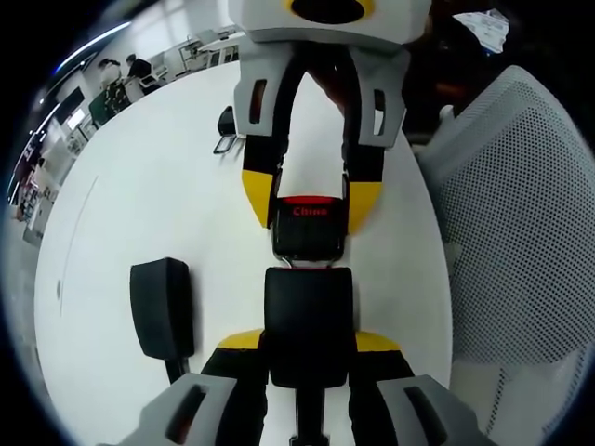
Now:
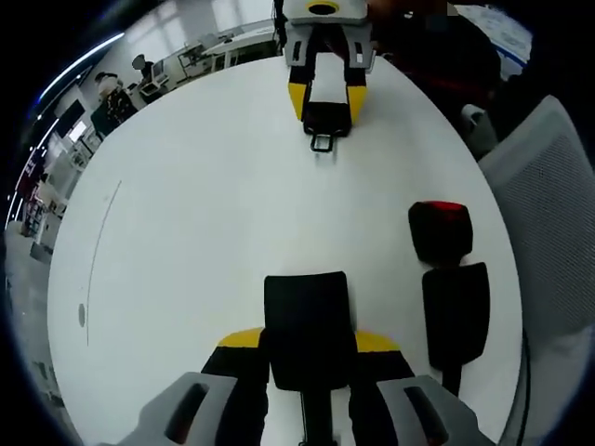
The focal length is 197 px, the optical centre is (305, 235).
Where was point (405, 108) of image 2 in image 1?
hidden
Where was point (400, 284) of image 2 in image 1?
[254, 276]
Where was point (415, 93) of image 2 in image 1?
hidden
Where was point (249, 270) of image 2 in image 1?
[149, 248]
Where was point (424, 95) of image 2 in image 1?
hidden
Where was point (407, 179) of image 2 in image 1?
[301, 169]
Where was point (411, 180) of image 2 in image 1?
[305, 170]
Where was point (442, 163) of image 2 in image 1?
hidden
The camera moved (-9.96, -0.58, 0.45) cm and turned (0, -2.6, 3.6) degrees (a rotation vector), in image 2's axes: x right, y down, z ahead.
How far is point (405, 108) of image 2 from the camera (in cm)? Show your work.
In image 1: hidden, so can't triangulate
Depth ~ 22.2 cm
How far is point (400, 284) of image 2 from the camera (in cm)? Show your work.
In image 1: (254, 276)
Lens distortion: too large to triangulate
Depth ~ 13.3 cm
